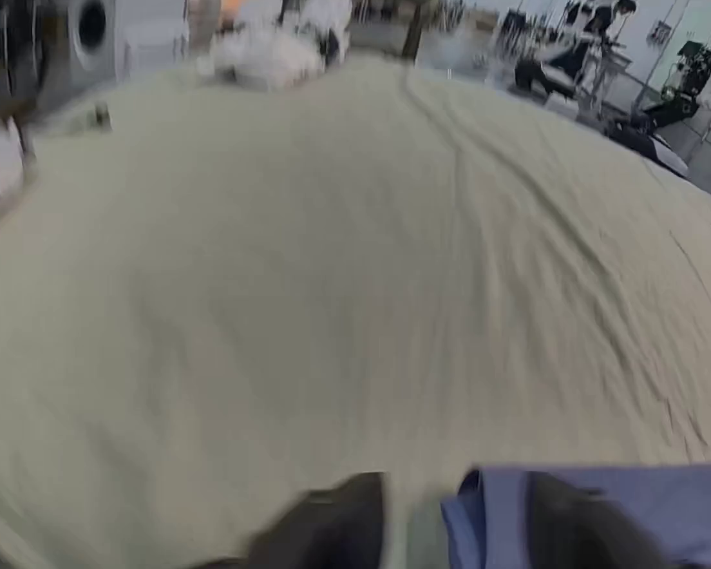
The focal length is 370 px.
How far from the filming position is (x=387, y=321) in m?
0.249

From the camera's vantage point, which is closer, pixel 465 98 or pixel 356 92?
pixel 356 92

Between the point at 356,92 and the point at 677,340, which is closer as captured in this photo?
the point at 677,340

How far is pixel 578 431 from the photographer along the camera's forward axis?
0.643ft

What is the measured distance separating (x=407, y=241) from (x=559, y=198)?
27.2 cm

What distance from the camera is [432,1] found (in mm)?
1139

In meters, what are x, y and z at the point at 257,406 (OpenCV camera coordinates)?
(-0.057, 0.065, 0.195)

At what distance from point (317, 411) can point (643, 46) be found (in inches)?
254.53

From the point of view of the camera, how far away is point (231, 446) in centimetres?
17.7

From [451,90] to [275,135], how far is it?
51.3cm

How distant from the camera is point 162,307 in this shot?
0.236m

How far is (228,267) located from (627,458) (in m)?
0.319

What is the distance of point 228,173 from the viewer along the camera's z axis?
0.367 m

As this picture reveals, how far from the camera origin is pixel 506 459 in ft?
0.597

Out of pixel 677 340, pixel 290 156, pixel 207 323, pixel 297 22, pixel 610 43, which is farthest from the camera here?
pixel 610 43

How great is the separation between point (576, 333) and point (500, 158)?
0.330 meters

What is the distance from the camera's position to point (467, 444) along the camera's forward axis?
18.8cm

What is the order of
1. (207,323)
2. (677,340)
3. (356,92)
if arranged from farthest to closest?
(356,92)
(677,340)
(207,323)

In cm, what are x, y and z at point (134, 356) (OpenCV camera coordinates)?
(-14.2, 4.0, 20.7)

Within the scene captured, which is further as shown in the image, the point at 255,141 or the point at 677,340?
the point at 255,141

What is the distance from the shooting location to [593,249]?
359mm

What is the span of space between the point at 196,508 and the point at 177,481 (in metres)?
0.017

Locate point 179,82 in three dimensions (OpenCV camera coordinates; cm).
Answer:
(-36.7, -39.0, 61.2)
